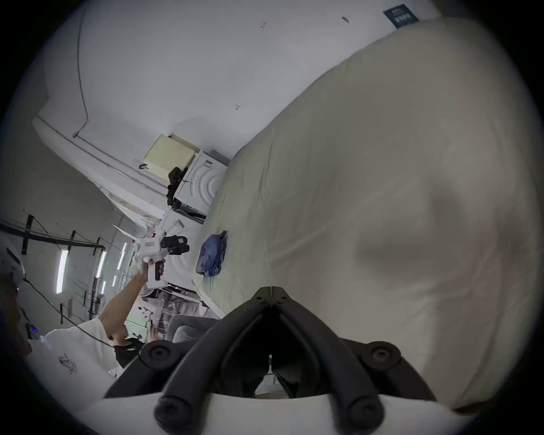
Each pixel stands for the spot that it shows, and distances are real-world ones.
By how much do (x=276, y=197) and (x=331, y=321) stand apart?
31.9cm

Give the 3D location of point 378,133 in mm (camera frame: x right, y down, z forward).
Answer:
(193, -154, 224)

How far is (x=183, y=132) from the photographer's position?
1364 mm

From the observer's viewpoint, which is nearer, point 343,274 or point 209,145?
point 343,274

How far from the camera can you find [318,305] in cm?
19.8

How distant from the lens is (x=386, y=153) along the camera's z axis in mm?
201

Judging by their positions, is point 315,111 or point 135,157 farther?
point 135,157

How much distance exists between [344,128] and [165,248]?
2.096ft

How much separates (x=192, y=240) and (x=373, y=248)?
1.305 metres

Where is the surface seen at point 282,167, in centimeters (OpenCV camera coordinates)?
(3.2, -15.3, 47.6)

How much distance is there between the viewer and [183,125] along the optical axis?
4.145ft

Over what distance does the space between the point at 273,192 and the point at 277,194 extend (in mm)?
24

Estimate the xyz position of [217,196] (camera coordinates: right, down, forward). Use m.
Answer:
(-0.434, -0.168, 1.221)

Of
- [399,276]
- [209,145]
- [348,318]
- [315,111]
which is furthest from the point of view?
[209,145]

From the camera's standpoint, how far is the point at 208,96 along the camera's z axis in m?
0.953

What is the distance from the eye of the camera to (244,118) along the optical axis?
3.685 ft

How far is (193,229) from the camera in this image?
1234 mm

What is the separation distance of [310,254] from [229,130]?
4.534 ft

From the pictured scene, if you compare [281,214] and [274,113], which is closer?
[281,214]

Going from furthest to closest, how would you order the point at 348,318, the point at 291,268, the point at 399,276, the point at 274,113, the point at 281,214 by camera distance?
the point at 274,113 > the point at 281,214 > the point at 291,268 > the point at 348,318 > the point at 399,276

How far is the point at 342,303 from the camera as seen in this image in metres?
0.174

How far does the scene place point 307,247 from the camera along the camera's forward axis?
0.265 m

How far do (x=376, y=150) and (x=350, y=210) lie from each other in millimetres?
117
